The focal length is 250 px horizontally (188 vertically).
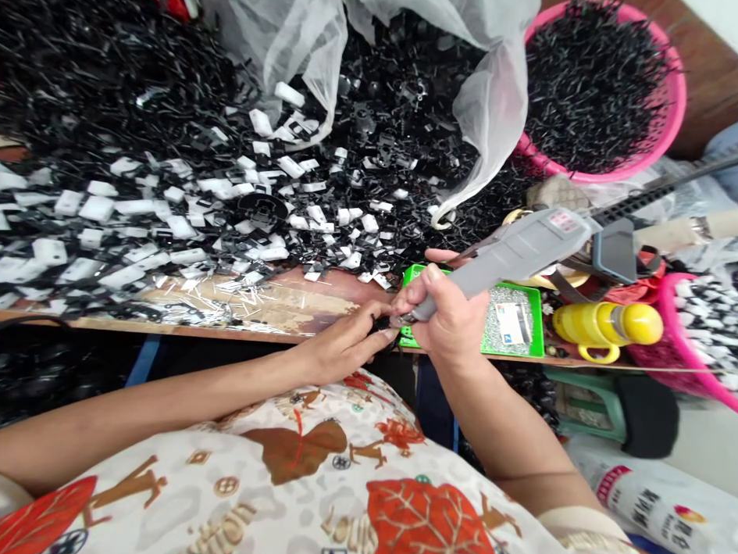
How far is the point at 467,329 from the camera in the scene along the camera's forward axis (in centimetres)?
18.7

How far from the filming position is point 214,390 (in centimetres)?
22.3

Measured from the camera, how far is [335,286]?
0.353 metres

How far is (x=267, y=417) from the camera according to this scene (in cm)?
22.0

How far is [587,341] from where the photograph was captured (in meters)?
0.379

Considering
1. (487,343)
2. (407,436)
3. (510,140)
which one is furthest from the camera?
(487,343)

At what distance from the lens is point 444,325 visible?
187 millimetres

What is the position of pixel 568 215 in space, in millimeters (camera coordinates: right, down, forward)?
(122, -50, 137)

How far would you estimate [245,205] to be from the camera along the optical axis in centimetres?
29.0

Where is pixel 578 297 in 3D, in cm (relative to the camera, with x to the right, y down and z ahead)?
(29.6, 3.8, 31.7)

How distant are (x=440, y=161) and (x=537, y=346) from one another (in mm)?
430

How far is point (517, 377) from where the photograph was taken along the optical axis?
0.806 metres

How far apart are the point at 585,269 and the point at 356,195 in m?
0.370

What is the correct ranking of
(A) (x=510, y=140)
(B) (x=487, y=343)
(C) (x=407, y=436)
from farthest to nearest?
(B) (x=487, y=343) → (A) (x=510, y=140) → (C) (x=407, y=436)

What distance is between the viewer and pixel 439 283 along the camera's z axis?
18.4cm

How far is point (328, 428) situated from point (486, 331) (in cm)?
28.7

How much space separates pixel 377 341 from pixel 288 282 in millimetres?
163

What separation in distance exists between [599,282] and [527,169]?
286 millimetres

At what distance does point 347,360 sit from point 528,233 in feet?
0.683

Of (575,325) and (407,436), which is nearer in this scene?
(407,436)

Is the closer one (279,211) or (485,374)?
(485,374)

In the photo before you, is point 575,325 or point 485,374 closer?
point 485,374

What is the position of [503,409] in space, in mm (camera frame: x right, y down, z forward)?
(126, 165, 217)
